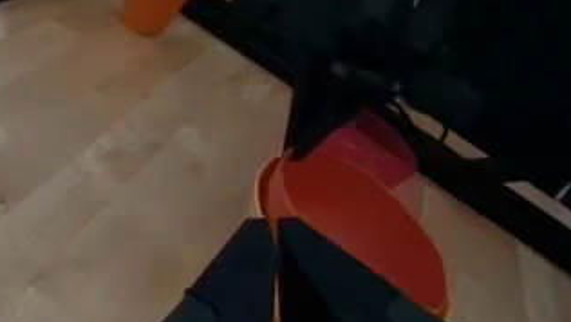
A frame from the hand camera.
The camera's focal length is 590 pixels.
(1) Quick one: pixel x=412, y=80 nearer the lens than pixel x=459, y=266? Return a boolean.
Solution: True
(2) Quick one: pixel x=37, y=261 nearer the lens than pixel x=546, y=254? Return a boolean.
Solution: True
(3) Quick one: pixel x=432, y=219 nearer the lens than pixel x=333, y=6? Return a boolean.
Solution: False
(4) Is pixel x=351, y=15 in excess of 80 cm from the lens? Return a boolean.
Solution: False
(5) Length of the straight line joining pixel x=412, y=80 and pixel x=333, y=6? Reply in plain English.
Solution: Roughly 7.4 cm in a straight line.
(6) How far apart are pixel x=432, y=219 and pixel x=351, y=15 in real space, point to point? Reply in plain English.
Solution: Just about 37.6 cm.
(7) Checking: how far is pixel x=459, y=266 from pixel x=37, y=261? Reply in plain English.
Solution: Just about 44.3 cm.
